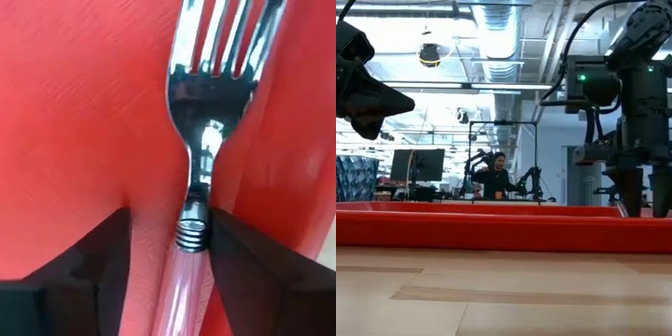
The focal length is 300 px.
Query: As viewed from the wrist camera, by how much is the pale pink fork at column 199, row 140 above or below the gripper's line? (Unit: centimetres)
Result: 3.2 cm up
Query: From the jaws, how far left or right is the pale pink fork at column 199, row 140? (Unit: centimetres)
Result: 0.7 cm to the right
Query: Work out how far the pale pink fork at column 199, row 140 is from the camera's viewpoint. (Unit: centimetres)
Result: Approximately 9.3 cm
